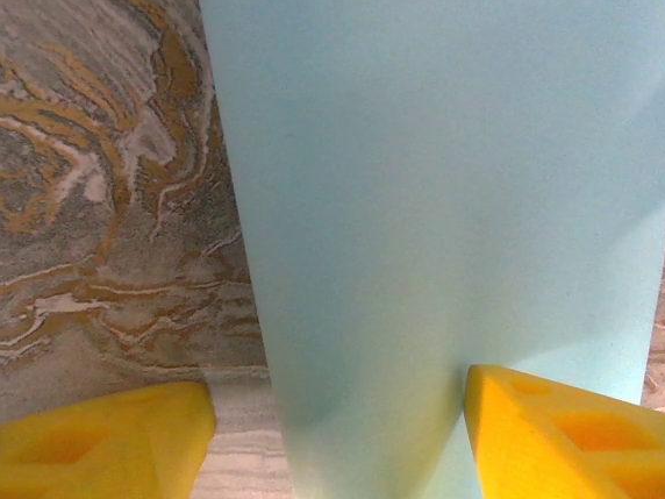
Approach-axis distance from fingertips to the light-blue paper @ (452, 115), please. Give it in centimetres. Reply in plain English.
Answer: To be level with the light-blue paper, the gripper must still advance 1.1 centimeters.
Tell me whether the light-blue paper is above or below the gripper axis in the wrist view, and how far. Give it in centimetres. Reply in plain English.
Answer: The TCP, moving up or down in the tool frame to center on the light-blue paper, needs to go 5.4 centimeters up.
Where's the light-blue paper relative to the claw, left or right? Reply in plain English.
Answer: Aligning the TCP with the light-blue paper requires a shift to the right.
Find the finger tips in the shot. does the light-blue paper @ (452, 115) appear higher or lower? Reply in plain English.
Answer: In the shot, the light-blue paper @ (452, 115) appears higher than the finger tips.
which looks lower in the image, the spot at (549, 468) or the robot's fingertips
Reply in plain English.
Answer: In the image, the spot at (549, 468) appears lower than the robot's fingertips.
